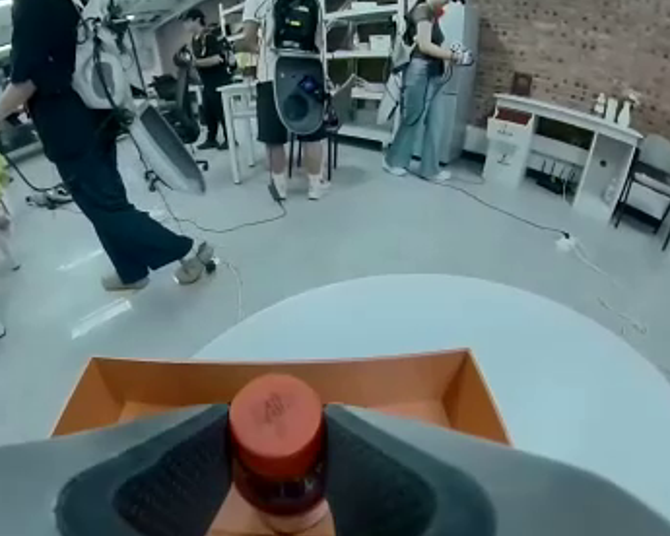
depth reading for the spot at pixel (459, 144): 3.07m
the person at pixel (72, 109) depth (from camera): 0.67m
